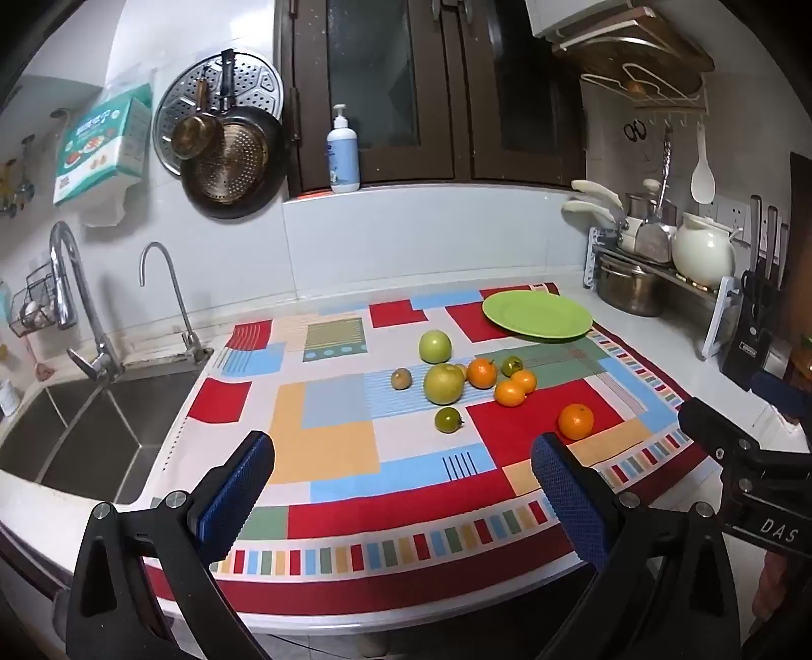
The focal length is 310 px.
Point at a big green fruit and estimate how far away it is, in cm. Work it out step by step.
Position in the image: (435, 344)
Edge pixels: (418, 346), (451, 346)
Span in pixels = 451 - 418 = 33 px
True span ≈ 4.7 cm
Distance = focal length × true span / span in pixels = 310 × 4.7 / 33 = 44.2 cm
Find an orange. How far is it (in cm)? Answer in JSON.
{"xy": [576, 420], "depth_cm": 29.0}
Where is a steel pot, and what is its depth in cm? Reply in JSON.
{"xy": [627, 287], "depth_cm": 56.1}
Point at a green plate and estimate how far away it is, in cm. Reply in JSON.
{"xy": [542, 315], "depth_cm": 57.4}
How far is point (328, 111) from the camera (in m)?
0.506
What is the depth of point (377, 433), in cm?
33.9
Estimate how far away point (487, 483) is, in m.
0.269
